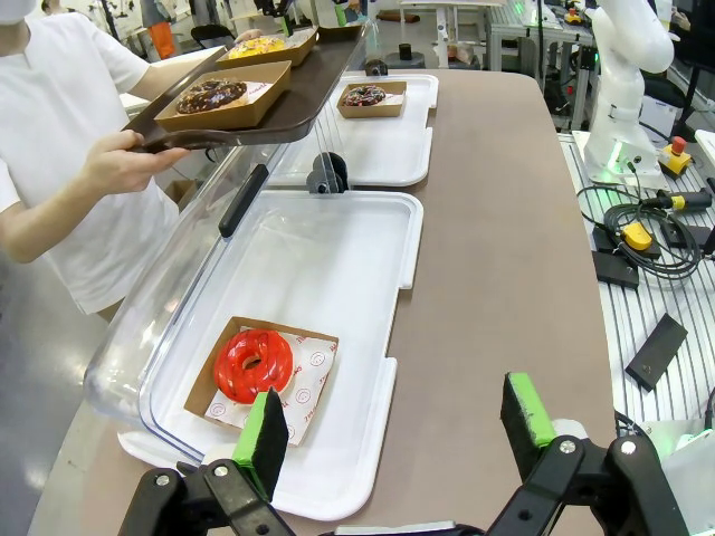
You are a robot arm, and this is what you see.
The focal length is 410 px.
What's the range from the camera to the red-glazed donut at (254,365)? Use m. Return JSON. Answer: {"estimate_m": 0.430}
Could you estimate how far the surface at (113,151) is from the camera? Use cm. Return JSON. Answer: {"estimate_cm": 41.2}
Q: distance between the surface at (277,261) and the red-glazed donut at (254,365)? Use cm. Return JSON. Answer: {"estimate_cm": 18.2}
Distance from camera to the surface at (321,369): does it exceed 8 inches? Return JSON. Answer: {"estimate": true}
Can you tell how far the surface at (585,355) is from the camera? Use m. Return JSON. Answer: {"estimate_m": 0.415}
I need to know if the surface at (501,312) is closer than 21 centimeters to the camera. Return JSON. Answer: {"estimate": false}
